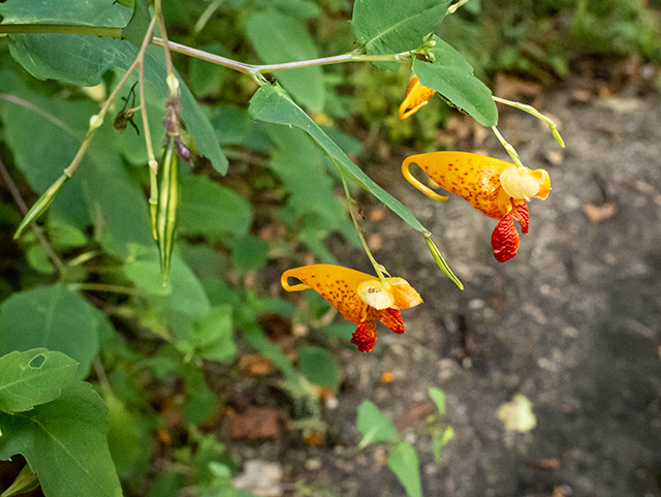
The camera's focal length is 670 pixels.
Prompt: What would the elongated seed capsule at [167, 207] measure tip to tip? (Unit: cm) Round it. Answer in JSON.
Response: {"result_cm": 2}

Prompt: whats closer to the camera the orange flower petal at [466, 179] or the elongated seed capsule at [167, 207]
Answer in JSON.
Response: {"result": "elongated seed capsule"}

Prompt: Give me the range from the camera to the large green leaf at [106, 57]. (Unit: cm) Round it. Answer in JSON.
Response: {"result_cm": 11}

